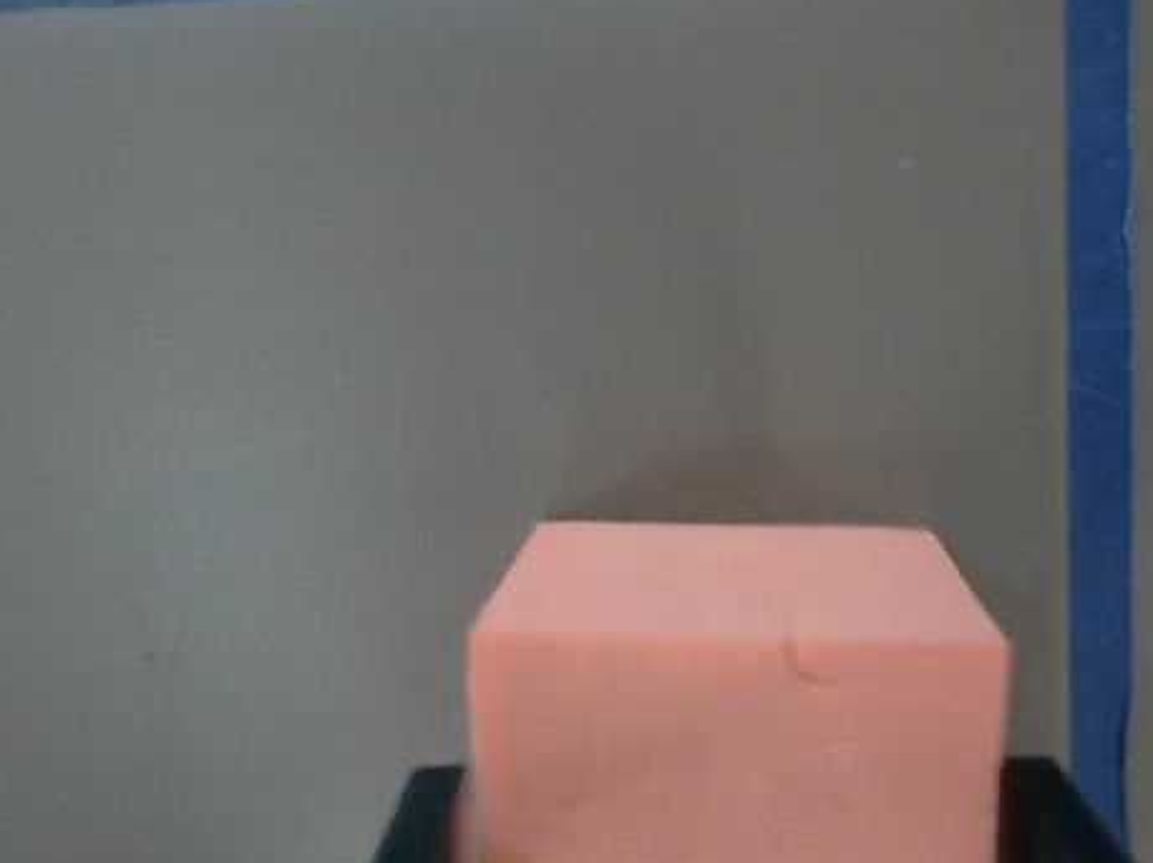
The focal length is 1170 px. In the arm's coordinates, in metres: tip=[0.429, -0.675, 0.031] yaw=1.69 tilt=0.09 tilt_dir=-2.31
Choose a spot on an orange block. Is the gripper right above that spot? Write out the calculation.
Orange block: pixel (738, 771)
Spot straight below the gripper: (729, 814)
Offset right in the image ~ 0.001 m
Offset up in the image ~ 0.017 m
Image right, in the arm's axes = (cos(yaw), sin(yaw)) = (cos(1.69), sin(1.69)) = (-0.119, 0.993)
Image up, in the arm's axes = (-sin(yaw), cos(yaw)) = (-0.993, -0.119)
Move = offset right * image right + offset up * image up = 0.001 * (-0.119, 0.993) + 0.017 * (-0.993, -0.119) = (-0.017, -0.001) m
Goal = tip + move = (0.429, -0.675) + (-0.017, -0.001) = (0.412, -0.676) m
Distance to move = sqrt((-0.017)**2 + (-0.001)**2) = 0.017 m
Lined up (within 0.02 m)? 0.017 < 0.02, so yes
